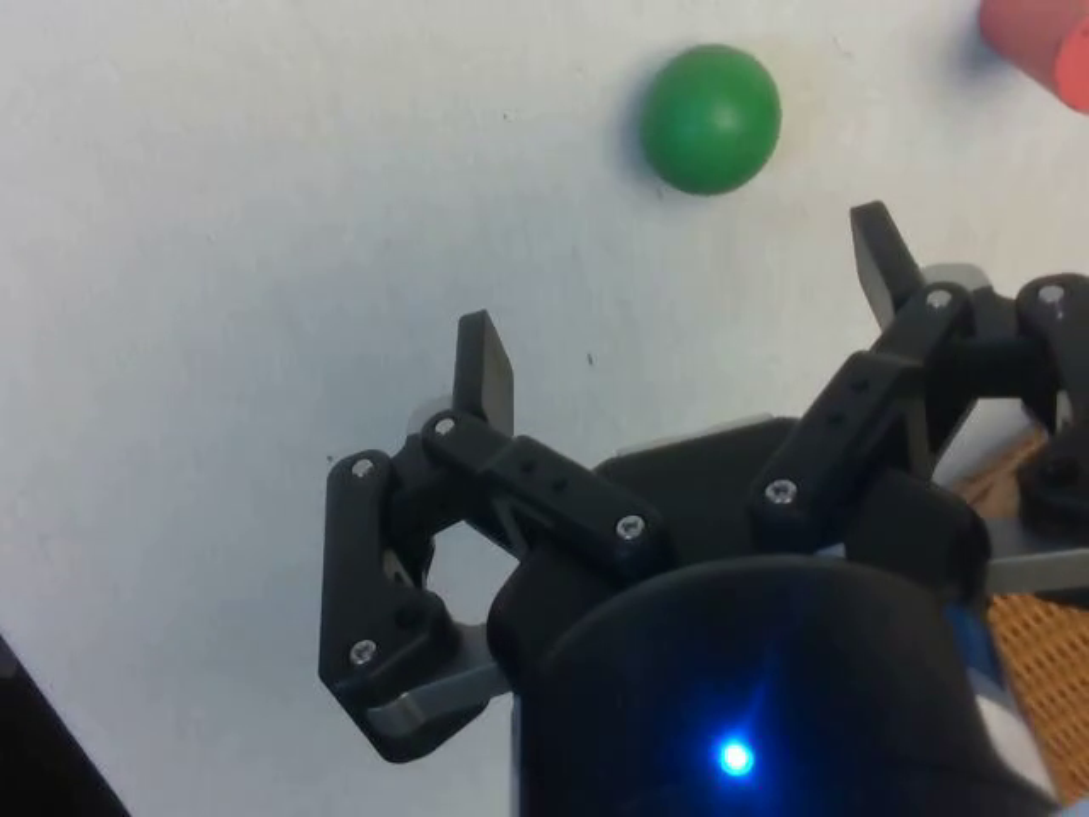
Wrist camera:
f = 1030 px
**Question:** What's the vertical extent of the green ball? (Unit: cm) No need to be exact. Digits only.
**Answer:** 4

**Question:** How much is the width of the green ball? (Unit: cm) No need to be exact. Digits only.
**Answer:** 4

